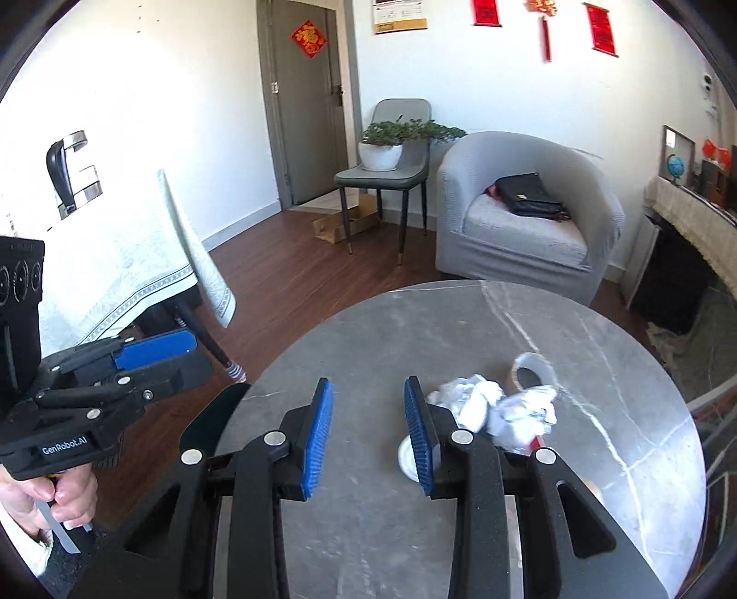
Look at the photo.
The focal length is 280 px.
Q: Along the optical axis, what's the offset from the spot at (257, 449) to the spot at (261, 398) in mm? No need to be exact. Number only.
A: 157
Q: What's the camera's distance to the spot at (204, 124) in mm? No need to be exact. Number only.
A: 1349
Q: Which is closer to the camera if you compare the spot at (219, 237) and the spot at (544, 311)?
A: spot at (544, 311)
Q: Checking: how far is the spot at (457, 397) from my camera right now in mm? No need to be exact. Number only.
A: 172
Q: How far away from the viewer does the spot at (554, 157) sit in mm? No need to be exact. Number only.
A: 951
